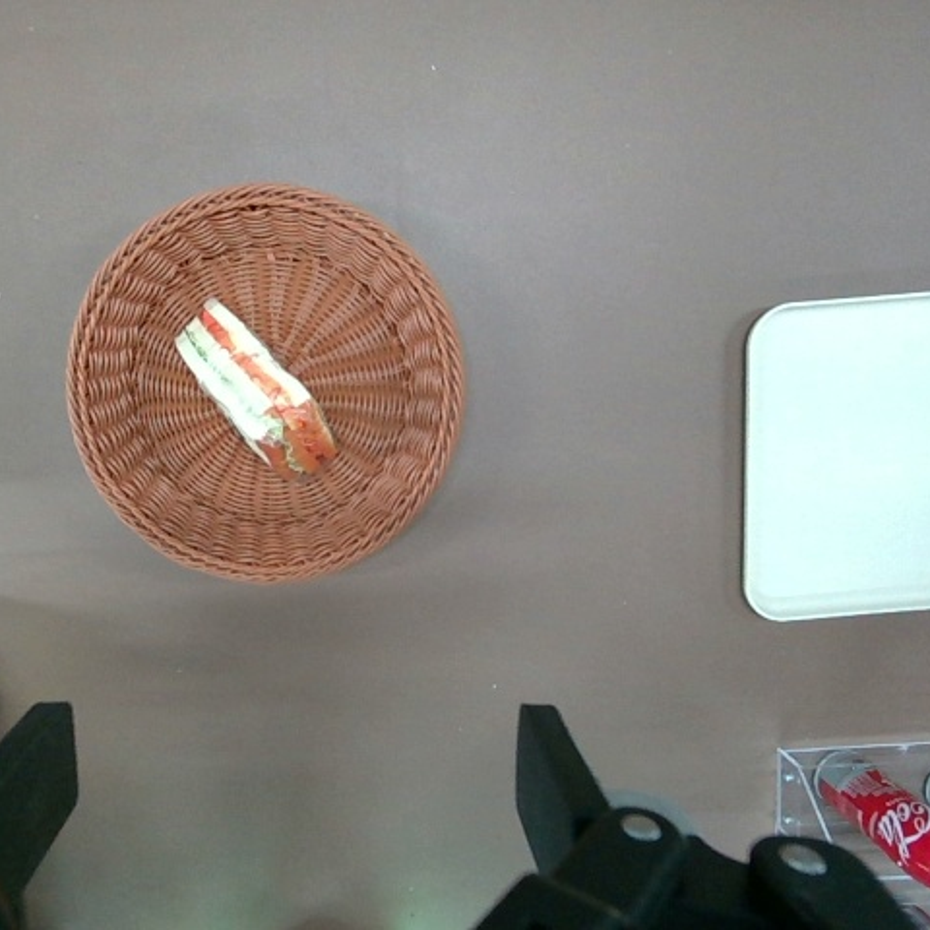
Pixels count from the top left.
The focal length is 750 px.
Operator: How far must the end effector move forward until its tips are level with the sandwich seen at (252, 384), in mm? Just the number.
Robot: 355
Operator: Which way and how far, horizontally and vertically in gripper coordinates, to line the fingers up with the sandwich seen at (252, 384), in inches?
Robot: left 2.2; up 2.2
